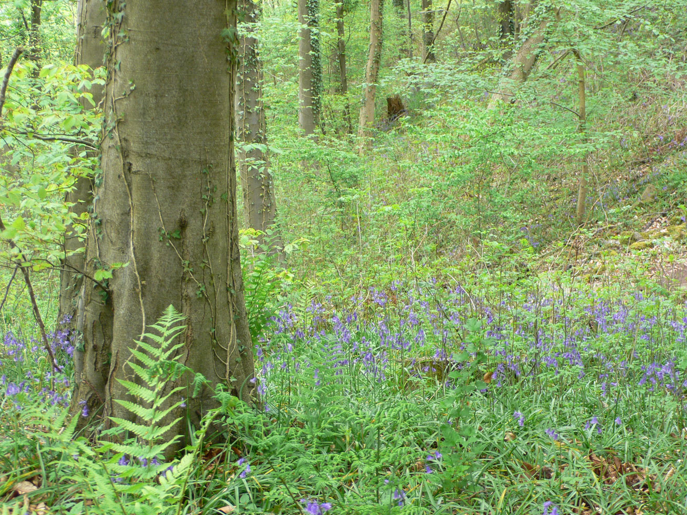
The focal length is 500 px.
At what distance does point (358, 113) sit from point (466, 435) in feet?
57.6

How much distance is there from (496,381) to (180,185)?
216 cm

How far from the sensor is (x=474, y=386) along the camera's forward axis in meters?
2.10

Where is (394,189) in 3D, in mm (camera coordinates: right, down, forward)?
(963, -1288, 9385)

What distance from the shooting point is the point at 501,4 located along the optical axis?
51.3ft

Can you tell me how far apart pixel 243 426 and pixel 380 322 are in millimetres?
1768

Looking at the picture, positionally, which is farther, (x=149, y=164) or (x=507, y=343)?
(x=507, y=343)

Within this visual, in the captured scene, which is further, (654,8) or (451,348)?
(654,8)

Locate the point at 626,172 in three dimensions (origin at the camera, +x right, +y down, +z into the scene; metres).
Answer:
(5.30, -1.59, 9.22)

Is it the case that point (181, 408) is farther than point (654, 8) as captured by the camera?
No

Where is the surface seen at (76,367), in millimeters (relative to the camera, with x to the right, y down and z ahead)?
(-1364, 558, 2574)

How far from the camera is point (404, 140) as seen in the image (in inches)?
477

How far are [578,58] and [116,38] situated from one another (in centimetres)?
721

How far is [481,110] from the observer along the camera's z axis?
7.25m

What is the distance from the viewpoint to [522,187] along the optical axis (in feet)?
30.0

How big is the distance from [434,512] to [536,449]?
2.51ft

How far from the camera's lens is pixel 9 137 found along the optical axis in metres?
2.93

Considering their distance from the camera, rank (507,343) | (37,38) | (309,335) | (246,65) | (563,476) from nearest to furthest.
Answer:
(563,476)
(507,343)
(309,335)
(246,65)
(37,38)

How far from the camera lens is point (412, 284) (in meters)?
4.79

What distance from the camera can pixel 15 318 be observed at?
200 inches

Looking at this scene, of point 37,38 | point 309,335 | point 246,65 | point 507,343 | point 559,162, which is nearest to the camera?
point 507,343

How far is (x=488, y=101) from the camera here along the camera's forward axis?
950 cm

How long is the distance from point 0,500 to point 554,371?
2897 millimetres
